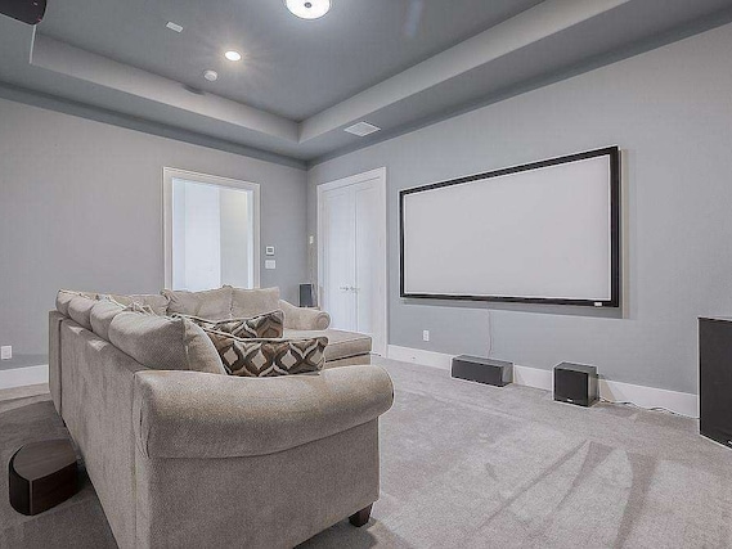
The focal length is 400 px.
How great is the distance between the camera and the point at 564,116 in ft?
11.7

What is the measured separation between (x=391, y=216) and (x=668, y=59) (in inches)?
112

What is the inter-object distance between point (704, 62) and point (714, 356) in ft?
6.66

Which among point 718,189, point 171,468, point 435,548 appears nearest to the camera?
point 171,468

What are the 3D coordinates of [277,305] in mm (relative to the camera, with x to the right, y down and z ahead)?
(-950, 329, 4238)

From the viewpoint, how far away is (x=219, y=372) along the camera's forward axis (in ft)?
4.40

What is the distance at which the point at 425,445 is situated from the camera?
94.4 inches

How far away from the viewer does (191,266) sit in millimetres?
6925

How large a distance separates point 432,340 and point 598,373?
1636mm

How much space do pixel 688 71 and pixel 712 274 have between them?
4.77ft

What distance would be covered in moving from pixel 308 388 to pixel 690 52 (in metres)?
3.56

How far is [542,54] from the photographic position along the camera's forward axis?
10.8 ft

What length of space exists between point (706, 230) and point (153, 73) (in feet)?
16.1

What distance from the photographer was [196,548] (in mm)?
1119

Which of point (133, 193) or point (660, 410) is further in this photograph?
point (133, 193)

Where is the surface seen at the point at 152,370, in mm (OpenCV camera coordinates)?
(-640, 289, 1176)

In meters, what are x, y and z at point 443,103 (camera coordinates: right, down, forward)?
(0.79, -1.76, 4.17)

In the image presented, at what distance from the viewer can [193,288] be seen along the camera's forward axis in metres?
6.90

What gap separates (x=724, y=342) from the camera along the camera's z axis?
2.48 meters

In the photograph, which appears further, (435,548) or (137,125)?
(137,125)

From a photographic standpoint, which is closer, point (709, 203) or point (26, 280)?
point (709, 203)

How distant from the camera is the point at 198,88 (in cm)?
424

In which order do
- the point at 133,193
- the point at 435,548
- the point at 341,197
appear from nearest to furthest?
the point at 435,548
the point at 133,193
the point at 341,197
